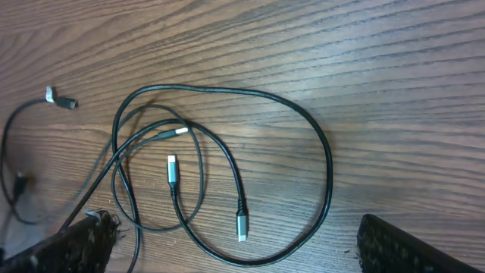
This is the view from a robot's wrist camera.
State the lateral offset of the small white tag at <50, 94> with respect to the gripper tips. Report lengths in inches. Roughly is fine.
9 to the left
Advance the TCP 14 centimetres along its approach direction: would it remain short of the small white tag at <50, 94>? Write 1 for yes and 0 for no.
1
